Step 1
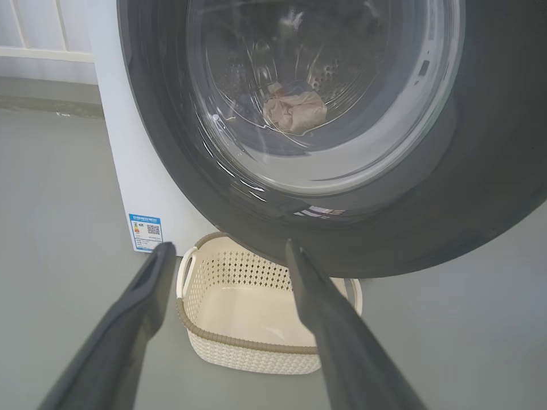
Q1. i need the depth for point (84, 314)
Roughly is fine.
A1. about 490 millimetres

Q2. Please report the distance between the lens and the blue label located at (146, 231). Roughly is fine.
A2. about 562 millimetres

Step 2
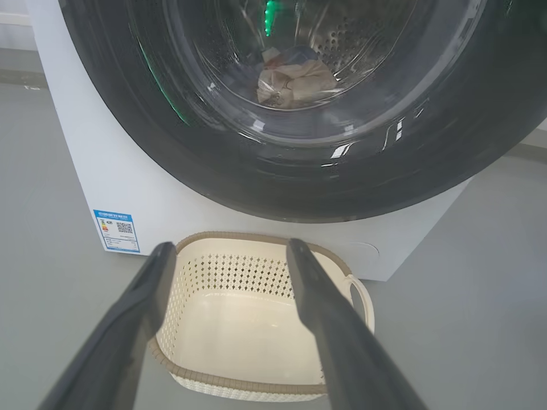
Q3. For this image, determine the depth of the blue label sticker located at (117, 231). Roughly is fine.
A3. about 468 millimetres

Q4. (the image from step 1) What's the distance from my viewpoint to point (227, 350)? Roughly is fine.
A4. about 389 millimetres

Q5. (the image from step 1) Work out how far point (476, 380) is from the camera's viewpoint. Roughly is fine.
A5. about 522 millimetres

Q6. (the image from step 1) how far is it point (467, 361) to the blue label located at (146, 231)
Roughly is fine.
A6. about 662 millimetres

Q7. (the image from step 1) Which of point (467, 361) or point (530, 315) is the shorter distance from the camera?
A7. point (467, 361)

